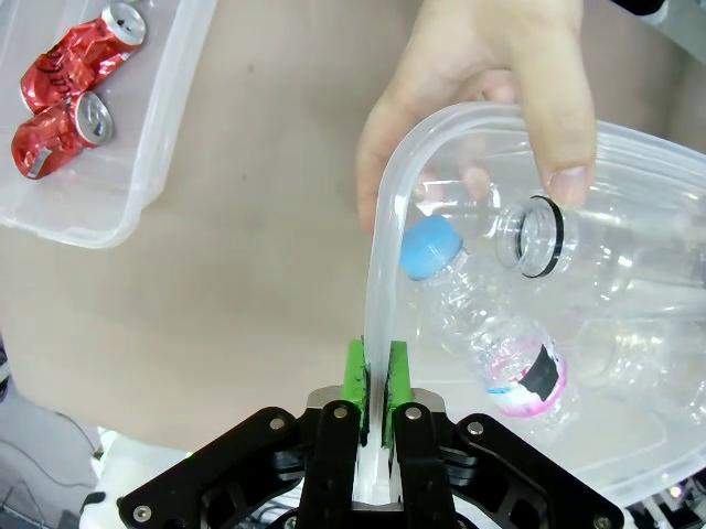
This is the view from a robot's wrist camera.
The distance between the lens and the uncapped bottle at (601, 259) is 24.9 centimetres.
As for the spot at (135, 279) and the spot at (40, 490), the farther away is the spot at (40, 490).
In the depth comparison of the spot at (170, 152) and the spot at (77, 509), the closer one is the spot at (170, 152).
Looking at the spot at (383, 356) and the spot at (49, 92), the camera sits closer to the spot at (383, 356).
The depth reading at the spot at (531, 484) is 8.5 centimetres.
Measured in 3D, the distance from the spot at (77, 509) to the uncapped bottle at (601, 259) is 263.4 centimetres.
